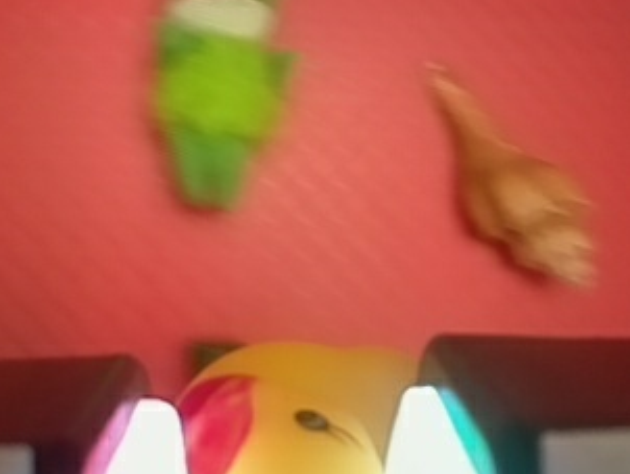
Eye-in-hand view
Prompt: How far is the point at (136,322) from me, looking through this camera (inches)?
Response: 8.6 inches.

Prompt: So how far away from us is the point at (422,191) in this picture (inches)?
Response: 9.4 inches.

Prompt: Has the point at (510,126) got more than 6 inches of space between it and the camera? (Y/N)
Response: Y.

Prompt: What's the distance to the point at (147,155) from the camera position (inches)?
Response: 8.6 inches.

